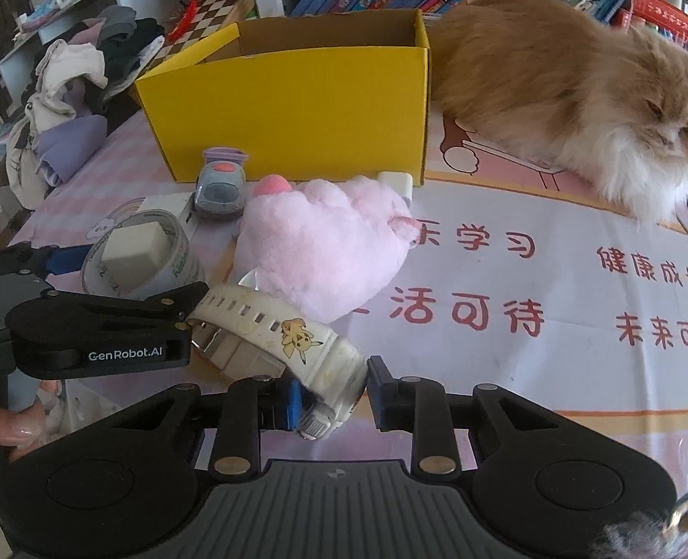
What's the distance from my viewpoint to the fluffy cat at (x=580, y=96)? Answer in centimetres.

24.1

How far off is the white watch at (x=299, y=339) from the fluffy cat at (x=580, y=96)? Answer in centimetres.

33.2

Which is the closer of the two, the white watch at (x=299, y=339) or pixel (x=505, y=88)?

white watch at (x=299, y=339)

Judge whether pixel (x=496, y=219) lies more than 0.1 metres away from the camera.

yes

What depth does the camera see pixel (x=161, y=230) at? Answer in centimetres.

20.0

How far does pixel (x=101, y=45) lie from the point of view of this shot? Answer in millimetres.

423

